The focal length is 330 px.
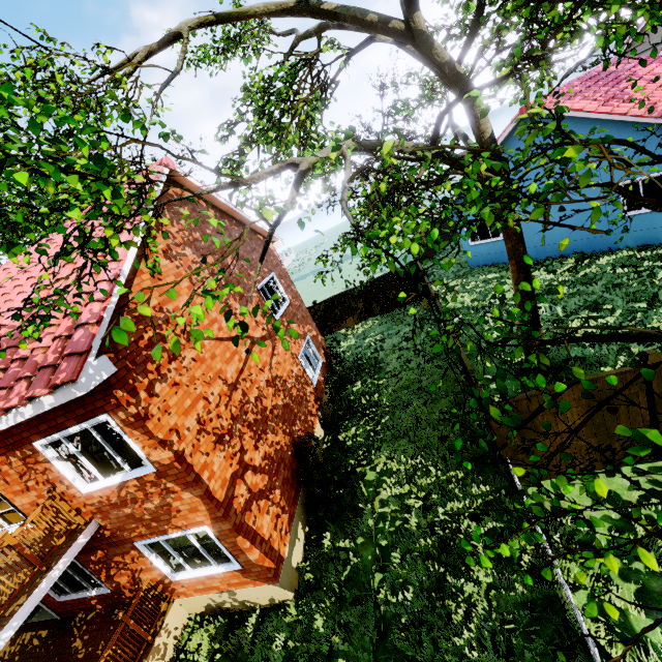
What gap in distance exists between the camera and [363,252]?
333 cm

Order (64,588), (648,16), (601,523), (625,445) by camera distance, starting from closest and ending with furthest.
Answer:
(601,523) → (648,16) → (625,445) → (64,588)

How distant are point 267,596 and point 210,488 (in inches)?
127

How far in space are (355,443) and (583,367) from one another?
24.0ft

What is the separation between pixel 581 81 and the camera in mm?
15203

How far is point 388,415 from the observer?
11.5m

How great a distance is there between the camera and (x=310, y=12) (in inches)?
268

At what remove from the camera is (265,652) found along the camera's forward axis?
6.77 m

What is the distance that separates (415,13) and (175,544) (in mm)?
14203

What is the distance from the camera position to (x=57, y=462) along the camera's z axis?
6383 millimetres

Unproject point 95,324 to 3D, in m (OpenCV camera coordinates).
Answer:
(-3.70, -0.11, 5.21)

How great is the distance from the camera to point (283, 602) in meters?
7.46

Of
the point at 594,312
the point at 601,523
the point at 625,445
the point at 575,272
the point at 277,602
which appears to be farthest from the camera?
the point at 575,272

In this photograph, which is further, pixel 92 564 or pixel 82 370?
pixel 92 564

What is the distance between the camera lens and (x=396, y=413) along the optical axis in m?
11.4

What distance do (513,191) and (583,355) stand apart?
863cm

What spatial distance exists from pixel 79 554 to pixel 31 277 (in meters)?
6.63

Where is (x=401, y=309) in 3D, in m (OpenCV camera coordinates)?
(4.13, -1.24, 19.28)

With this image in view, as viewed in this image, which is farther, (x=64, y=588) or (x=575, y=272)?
(x=575, y=272)

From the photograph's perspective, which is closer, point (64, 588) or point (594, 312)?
point (64, 588)

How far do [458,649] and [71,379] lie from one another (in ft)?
24.3

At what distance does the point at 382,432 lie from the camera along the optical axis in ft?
36.2

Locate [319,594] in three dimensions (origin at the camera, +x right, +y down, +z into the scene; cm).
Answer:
(-26, 573, 721)
